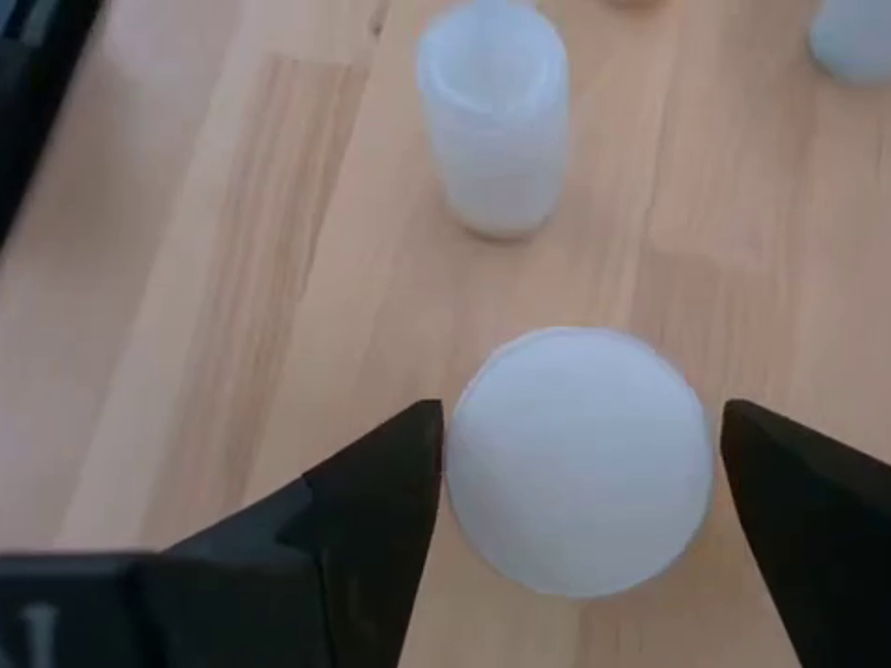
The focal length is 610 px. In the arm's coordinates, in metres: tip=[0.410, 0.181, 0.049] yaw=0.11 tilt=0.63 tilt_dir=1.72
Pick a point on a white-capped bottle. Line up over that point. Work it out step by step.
White-capped bottle: at (492, 64)
Spot straight below the gripper: (592, 440)
Error right in the image ≈ -0.018 m
Error up in the image ≈ 0.071 m
Image right, in the arm's axes = (cos(yaw), sin(yaw)) = (cos(0.11), sin(0.11)) = (0.994, 0.110)
Image up, in the arm's axes = (-sin(yaw), cos(yaw)) = (-0.110, 0.994)
Move = error right × image right + error up × image up = -0.018 × (0.994, 0.110) + 0.071 × (-0.110, 0.994) = (-0.026, 0.069) m
Goal = tip + move = (0.410, 0.181) + (-0.026, 0.069) = (0.384, 0.250) m
Length of the move = √((-0.026)² + 0.069²) = 0.074 m
Lined up before moving (within 0.02 m)? 0.074 ≥ 0.02, so no
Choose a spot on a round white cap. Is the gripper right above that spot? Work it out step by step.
Round white cap: at (580, 455)
Spot straight below the gripper: (592, 440)
Error right in the image ≈ -0.003 m
Error up in the image ≈ -0.004 m
Image right, in the arm's axes = (cos(yaw), sin(yaw)) = (cos(0.11), sin(0.11)) = (0.994, 0.110)
Image up, in the arm's axes = (-sin(yaw), cos(yaw)) = (-0.110, 0.994)
Move = error right × image right + error up × image up = -0.003 × (0.994, 0.110) + (-0.004) × (-0.110, 0.994) = (-0.003, -0.004) m
Goal = tip + move = (0.410, 0.181) + (-0.003, -0.004) = (0.407, 0.177) m
Length of the move = √((-0.003)² + (-0.004)²) = 0.005 m
Lined up (within 0.02 m)? 0.005 < 0.02, so yes
